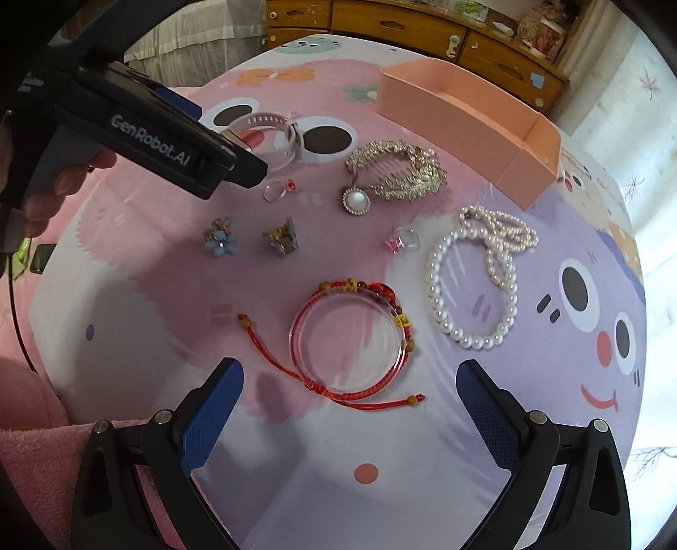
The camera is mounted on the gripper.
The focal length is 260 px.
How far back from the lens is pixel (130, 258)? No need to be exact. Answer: 14 centimetres.
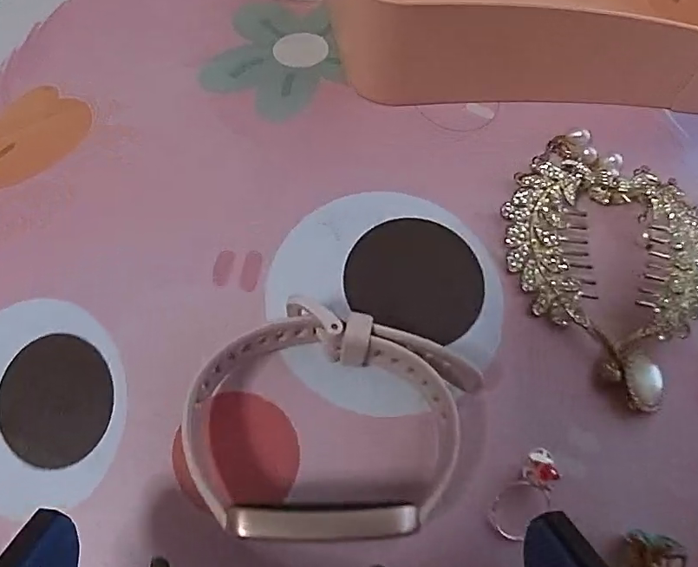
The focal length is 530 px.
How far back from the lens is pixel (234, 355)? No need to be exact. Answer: 14 centimetres.
